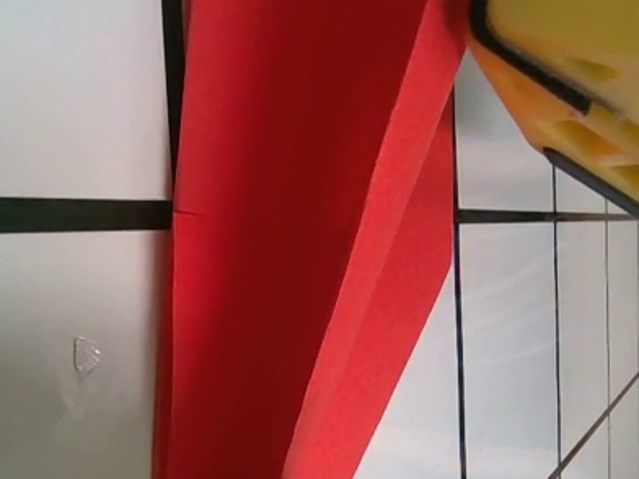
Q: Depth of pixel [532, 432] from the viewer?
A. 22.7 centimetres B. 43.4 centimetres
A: A. 22.7 centimetres
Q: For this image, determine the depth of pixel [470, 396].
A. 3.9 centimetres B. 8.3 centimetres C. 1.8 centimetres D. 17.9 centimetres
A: D. 17.9 centimetres
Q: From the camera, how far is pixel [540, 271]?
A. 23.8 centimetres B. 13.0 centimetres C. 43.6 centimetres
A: A. 23.8 centimetres
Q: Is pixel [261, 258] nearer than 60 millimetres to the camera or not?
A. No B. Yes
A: A. No
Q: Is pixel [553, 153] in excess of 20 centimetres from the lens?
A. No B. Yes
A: A. No
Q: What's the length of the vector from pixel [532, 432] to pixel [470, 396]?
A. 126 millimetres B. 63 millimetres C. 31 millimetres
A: B. 63 millimetres
